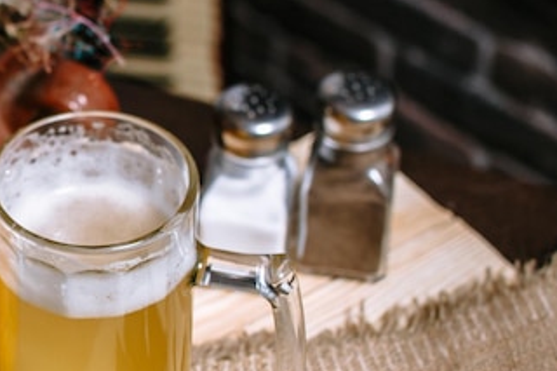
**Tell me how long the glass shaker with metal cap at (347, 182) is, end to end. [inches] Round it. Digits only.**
4

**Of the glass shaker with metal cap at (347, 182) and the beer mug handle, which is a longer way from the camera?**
glass shaker with metal cap

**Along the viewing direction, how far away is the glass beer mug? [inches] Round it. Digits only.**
25

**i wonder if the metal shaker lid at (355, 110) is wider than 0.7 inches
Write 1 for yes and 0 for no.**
1

